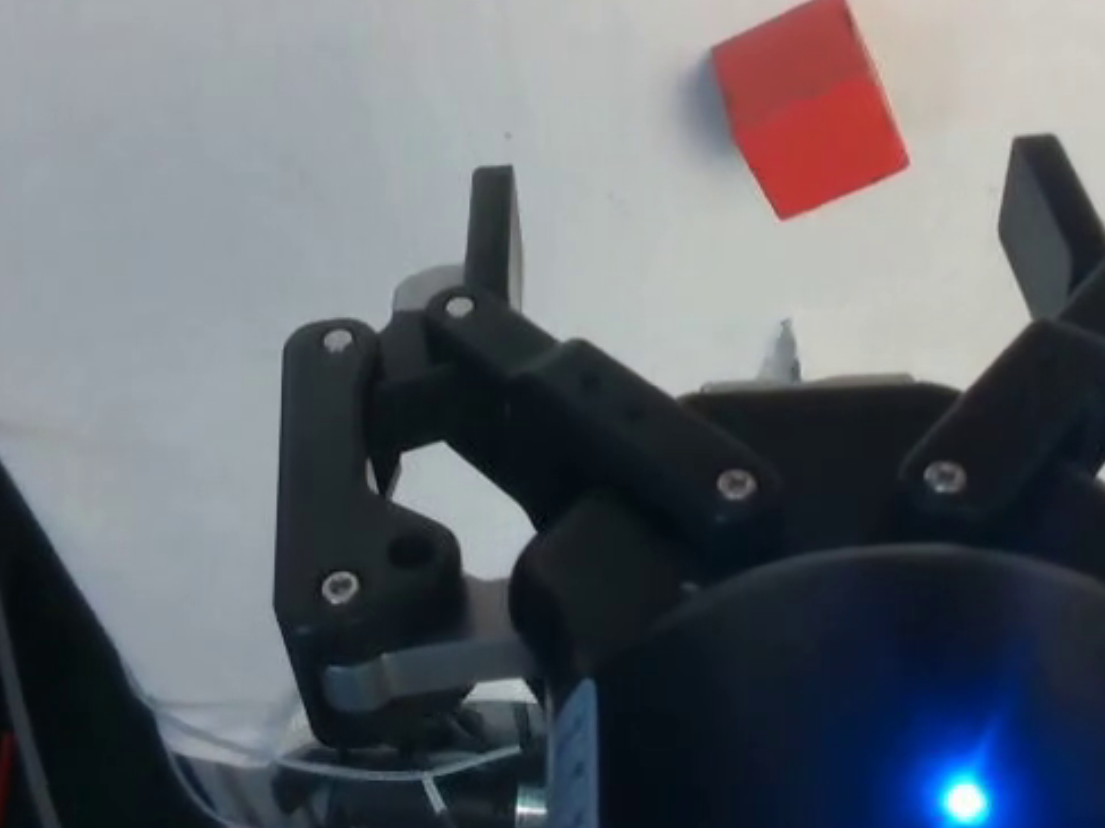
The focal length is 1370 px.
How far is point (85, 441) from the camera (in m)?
0.654
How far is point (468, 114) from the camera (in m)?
0.519
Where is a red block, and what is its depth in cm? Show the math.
Position in the image: (811, 105)
Edge pixels: (766, 21), (843, 195)
Size in pixels = sqrt((843 - 766)^2 + (195 - 21)^2) = 190 px
True size ≈ 6.8 cm
Distance = focal length * true size / size in pixels = 1370 * 6.8 / 190 = 49.0 cm
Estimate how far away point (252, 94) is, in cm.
50.7
